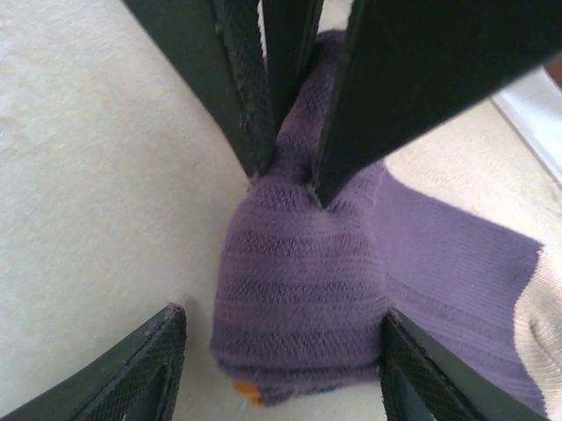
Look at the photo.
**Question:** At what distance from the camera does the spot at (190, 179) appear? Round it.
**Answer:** 11cm

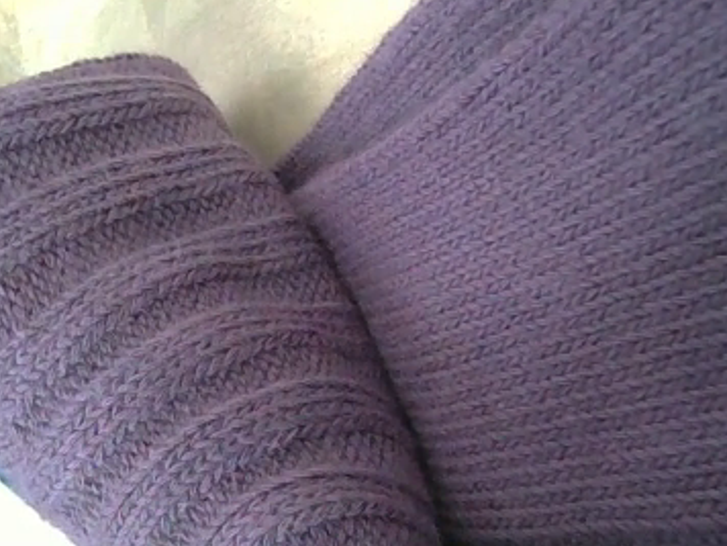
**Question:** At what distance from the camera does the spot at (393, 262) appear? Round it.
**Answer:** 9cm

